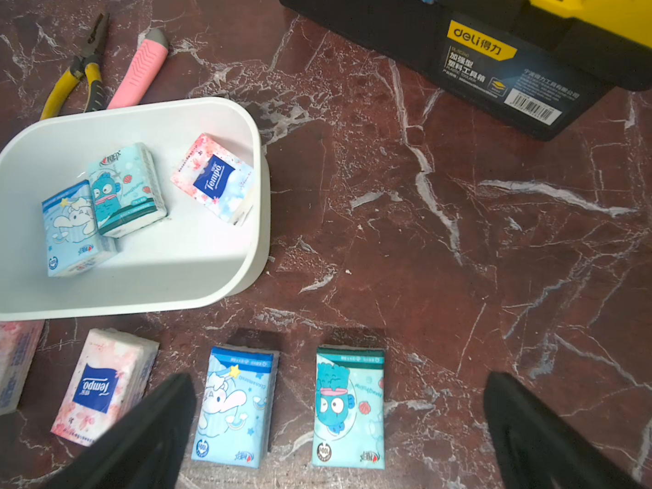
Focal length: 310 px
1. Going by the picture, should the white storage box near (187, 260) be shifted right or left to make it more off-centre?
left
2. In a vertically flipped version of this photo, is the white storage box near (187, 260) on the left or right?
left
